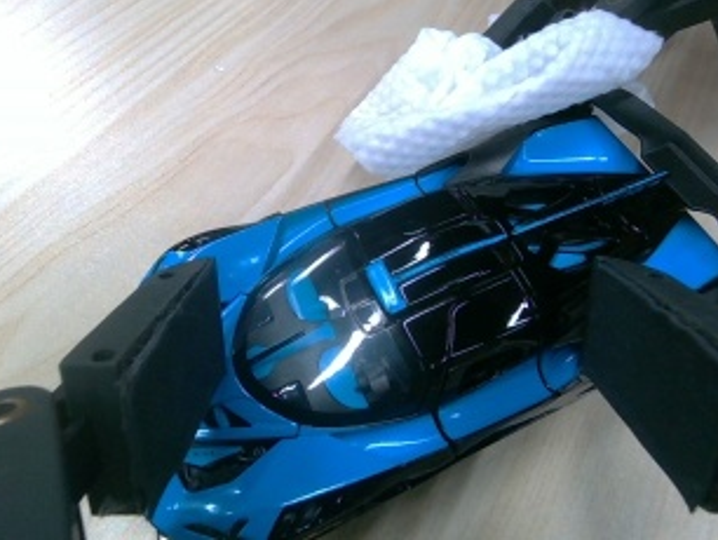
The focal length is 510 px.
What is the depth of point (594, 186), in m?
0.12
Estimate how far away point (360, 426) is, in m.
0.10
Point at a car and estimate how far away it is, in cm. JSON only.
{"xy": [404, 287], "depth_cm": 9.9}
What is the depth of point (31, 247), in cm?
14.0
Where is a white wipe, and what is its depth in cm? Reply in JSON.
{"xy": [463, 88], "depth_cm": 12.6}
